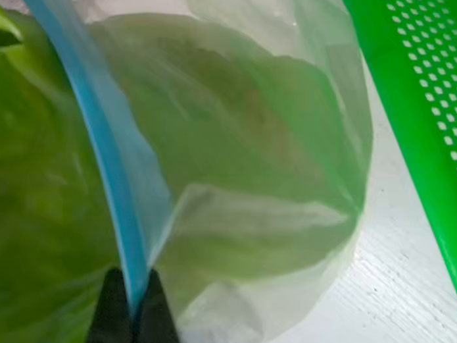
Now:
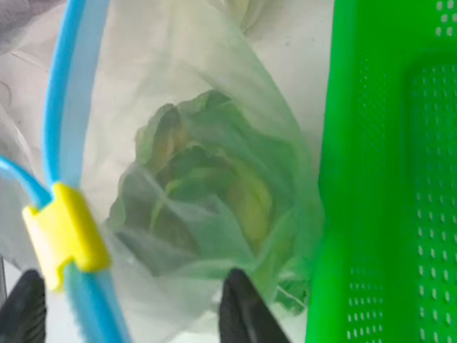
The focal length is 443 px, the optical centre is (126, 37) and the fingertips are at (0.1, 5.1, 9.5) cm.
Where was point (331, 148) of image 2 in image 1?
[360, 14]
